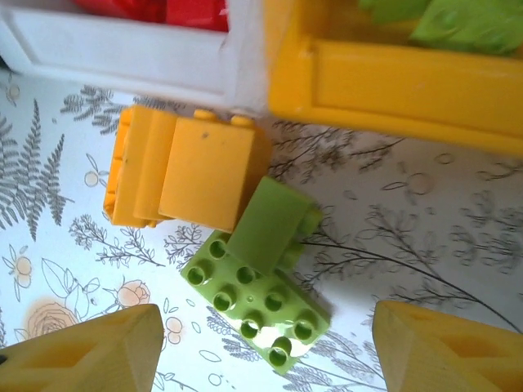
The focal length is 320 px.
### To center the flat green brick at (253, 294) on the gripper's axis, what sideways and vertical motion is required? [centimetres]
0.5 left, 2.3 down

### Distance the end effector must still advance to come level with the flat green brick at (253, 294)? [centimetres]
3.5

